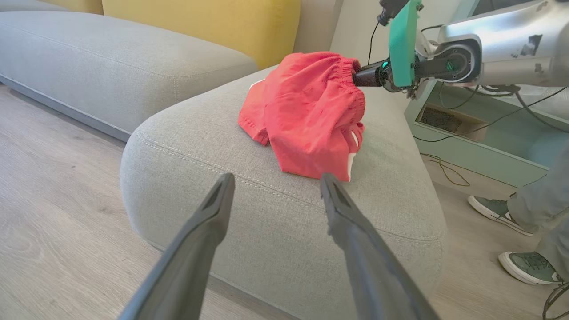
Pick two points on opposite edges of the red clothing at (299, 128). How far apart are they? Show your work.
Real span: about 17.6 cm
Edge pixels: (290, 172), (317, 52)
Span in the image = sqrt((317 - 290)^2 + (172 - 52)^2) = 123 px
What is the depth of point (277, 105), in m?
0.279
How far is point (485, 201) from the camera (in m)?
0.941
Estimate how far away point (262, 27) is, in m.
0.952
